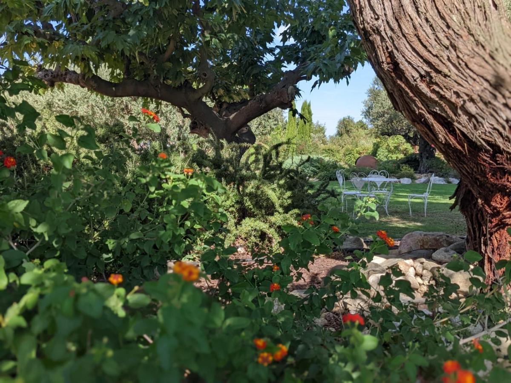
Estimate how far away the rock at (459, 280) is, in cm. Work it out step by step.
Opposite edges: (446, 268), (467, 294)
True span ≈ 26.2 cm
Span in the image = sqrt((467 - 446)^2 + (294 - 268)^2) = 33 px
Focal length ≈ 400 px
Depth = focal length * true span / span in the image = 400 * 26.2 / 33 = 317.6 cm
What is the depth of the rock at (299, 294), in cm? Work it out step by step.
Opposite edges: (289, 292), (308, 293)
True span ≈ 15.1 cm
Span in the image = sqrt((308 - 289)^2 + (293 - 292)^2) = 19 px
Depth = focal length * true span / span in the image = 400 * 15.1 / 19 = 317.9 cm
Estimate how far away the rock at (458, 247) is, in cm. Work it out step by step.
Opposite edges: (448, 247), (466, 247)
True span ≈ 18.2 cm
Span in the image = 466 - 448 = 18 px
Depth = focal length * true span / span in the image = 400 * 18.2 / 18 = 404.4 cm
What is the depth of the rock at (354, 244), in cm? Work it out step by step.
Opposite edges: (340, 247), (368, 247)
True span ≈ 35.9 cm
Span in the image = 368 - 340 = 28 px
Depth = focal length * true span / span in the image = 400 * 35.9 / 28 = 512.9 cm
